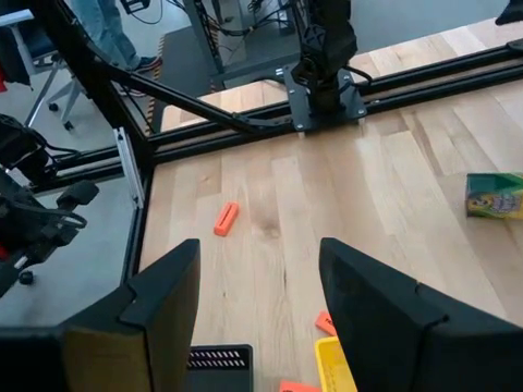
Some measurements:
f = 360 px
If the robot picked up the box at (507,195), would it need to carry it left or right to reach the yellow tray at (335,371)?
left

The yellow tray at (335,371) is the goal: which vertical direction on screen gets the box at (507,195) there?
down

